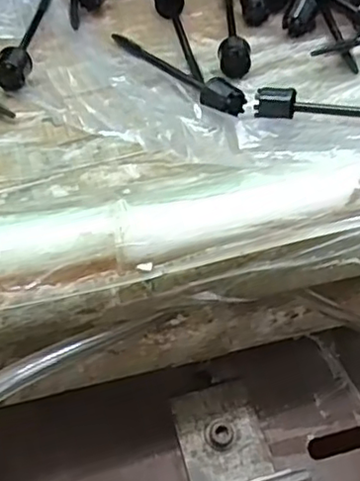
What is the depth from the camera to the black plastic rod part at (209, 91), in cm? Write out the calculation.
Opposite edges: (113, 40), (245, 97)
True span across the view ≈ 6.6 cm
Apparent span = √((245 − 113)² + (97 − 40)²) = 144 px
Focal length ≈ 630 px
Distance from the camera = focal length × true span / apparent span = 630 × 6.6 / 144 = 28.9 cm
